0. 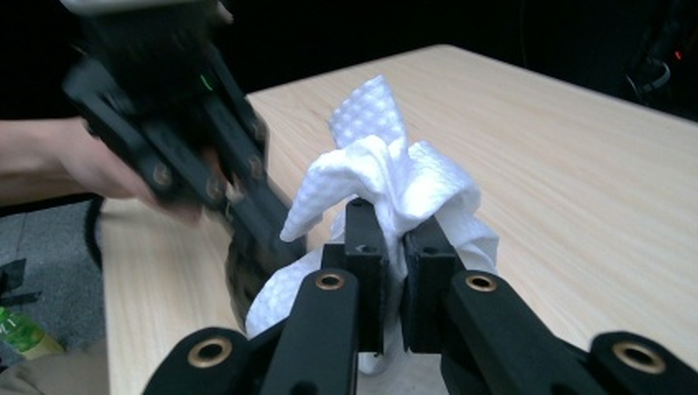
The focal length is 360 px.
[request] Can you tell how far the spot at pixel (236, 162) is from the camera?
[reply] 17.8 centimetres.
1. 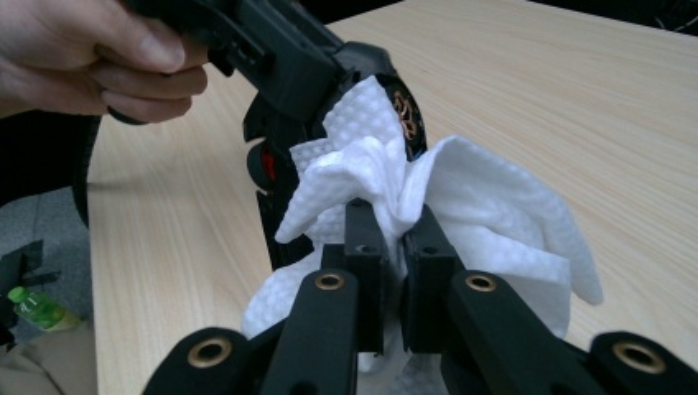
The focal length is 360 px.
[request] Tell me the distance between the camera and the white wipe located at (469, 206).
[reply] Its depth is about 10.3 centimetres.
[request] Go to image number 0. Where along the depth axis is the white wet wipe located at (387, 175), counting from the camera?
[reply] Roughly 9.1 centimetres from the viewpoint.
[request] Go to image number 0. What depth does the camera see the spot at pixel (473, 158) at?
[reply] About 37.3 centimetres.
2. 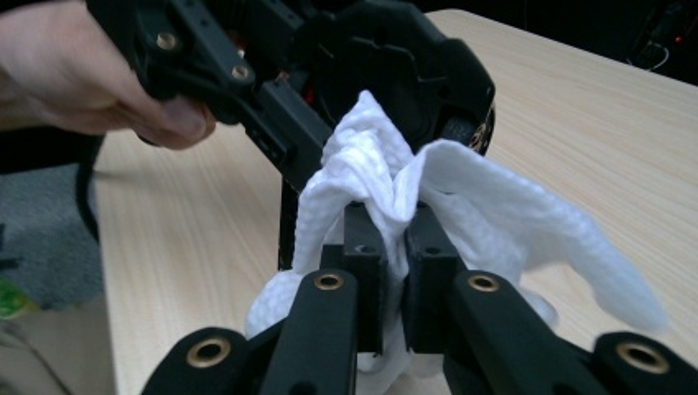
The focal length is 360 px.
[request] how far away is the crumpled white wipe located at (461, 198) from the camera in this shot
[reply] It's roughly 10.4 centimetres from the lens.
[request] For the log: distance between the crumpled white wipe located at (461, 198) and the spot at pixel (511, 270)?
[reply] It comes to 2.6 centimetres.
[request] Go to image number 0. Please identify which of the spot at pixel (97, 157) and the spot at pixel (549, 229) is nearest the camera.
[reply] Looks like the spot at pixel (97, 157).
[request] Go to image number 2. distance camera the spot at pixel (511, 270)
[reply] Roughly 10.5 centimetres.
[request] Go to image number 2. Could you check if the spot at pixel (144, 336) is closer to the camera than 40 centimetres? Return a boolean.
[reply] True
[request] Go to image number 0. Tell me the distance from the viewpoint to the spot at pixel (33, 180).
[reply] Depth: 24.7 centimetres.
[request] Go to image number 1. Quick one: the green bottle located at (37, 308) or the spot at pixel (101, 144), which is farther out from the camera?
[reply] The green bottle located at (37, 308) is more distant.
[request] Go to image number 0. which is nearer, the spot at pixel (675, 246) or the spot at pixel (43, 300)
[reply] The spot at pixel (675, 246), by the look of it.
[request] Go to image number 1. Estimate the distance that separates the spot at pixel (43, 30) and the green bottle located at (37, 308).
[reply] Around 97.8 centimetres, point to point.
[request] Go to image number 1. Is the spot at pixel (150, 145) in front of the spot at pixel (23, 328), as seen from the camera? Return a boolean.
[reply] True
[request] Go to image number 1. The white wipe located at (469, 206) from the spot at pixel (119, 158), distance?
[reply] Close to 34.0 centimetres.
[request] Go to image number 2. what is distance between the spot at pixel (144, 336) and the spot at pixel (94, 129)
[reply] The distance is about 11.3 centimetres.
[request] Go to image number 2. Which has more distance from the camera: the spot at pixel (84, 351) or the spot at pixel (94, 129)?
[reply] Farther: the spot at pixel (84, 351)
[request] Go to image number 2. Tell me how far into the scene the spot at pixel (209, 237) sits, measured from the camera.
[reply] The spot at pixel (209, 237) sits about 24.1 centimetres away.
